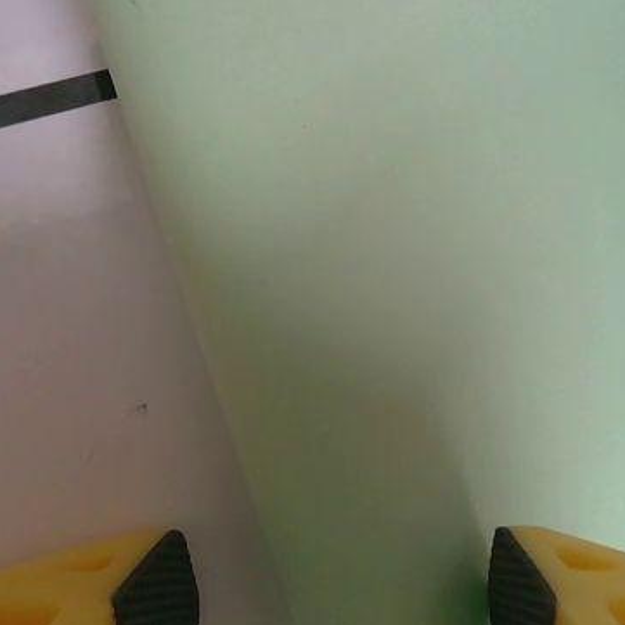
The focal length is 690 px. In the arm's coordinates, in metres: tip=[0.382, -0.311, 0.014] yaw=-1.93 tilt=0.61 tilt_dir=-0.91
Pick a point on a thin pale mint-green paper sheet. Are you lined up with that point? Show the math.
Thin pale mint-green paper sheet: pixel (416, 173)
Spot straight below the gripper: (328, 550)
Offset right in the image ≈ 0.014 m
Offset up in the image ≈ 0.056 m
Image right, in the arm's axes = (cos(yaw), sin(yaw)) = (cos(-1.93), sin(-1.93)) = (-0.352, -0.936)
Image up, in the arm's axes = (-sin(yaw), cos(yaw)) = (0.936, -0.352)
Move = offset right × image right + offset up × image up = 0.014 × (-0.352, -0.936) + 0.056 × (0.936, -0.352) = (0.047, -0.033) m
New position = tip + move = (0.382, -0.311) + (0.047, -0.033) = (0.429, -0.344) m
Distance to move = √(0.047² + (-0.033)²) = 0.057 m
Lined up (within 0.02 m)? 0.057 ≥ 0.02, so no
